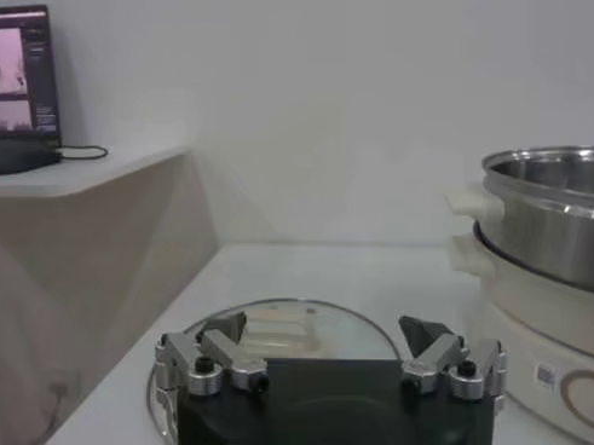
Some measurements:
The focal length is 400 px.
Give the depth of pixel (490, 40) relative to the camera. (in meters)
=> roughly 0.642 meters
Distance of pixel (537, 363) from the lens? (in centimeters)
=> roughly 34.8 centimeters
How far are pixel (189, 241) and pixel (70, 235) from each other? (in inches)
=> roughly 10.8 inches
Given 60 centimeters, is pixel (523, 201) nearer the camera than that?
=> yes
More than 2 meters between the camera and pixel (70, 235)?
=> no
